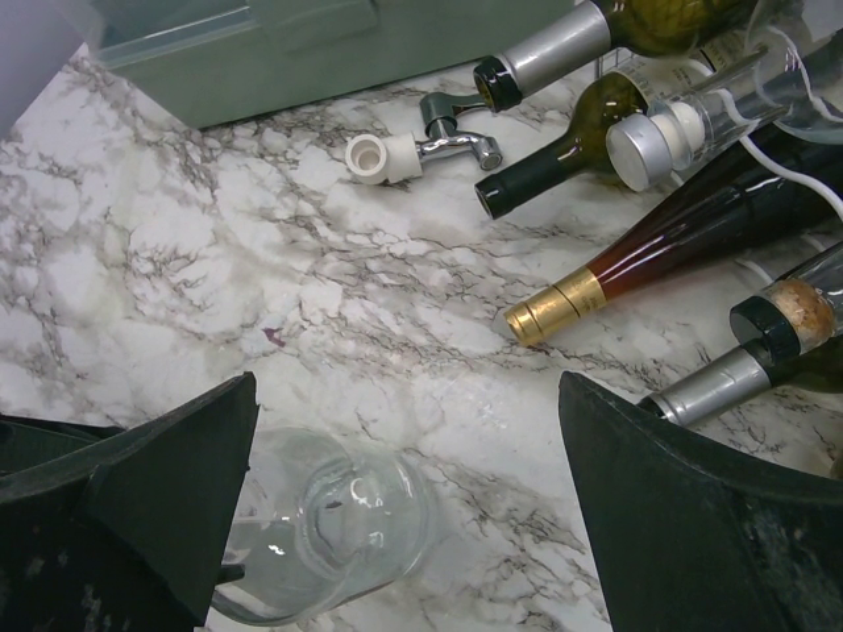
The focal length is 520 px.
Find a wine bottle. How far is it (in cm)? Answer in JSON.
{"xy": [794, 315], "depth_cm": 19.7}
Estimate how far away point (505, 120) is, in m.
0.447
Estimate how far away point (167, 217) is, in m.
0.519
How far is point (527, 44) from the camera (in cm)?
26.7
